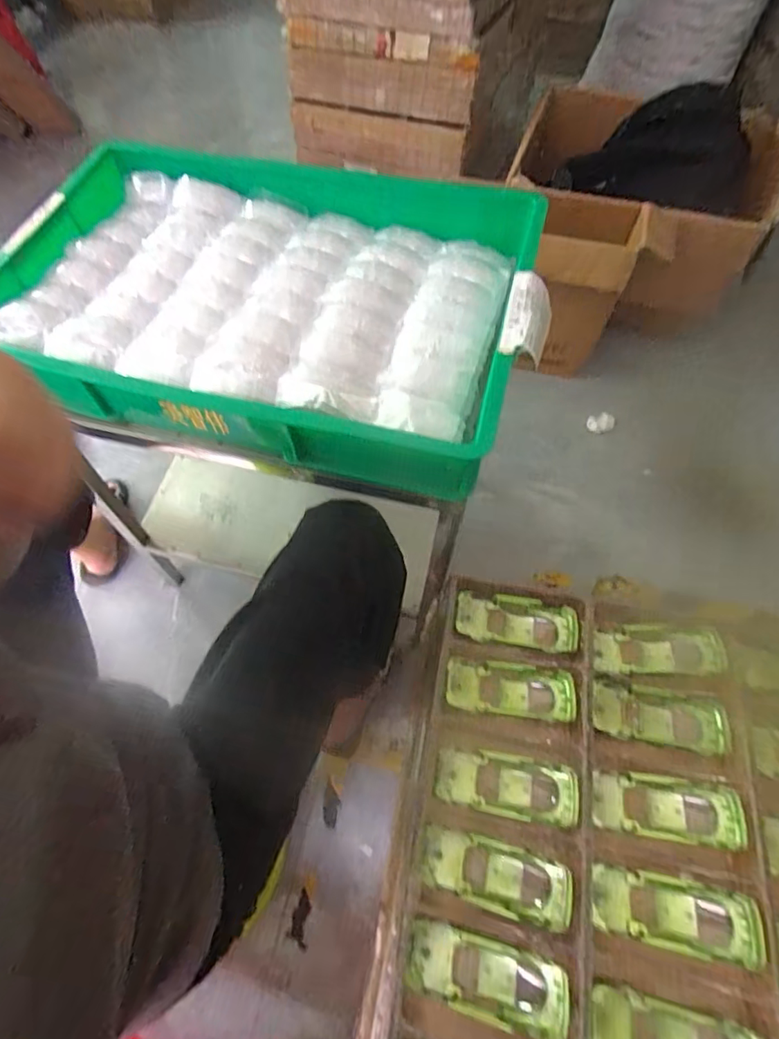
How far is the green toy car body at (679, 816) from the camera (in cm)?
50.7
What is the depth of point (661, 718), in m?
0.532
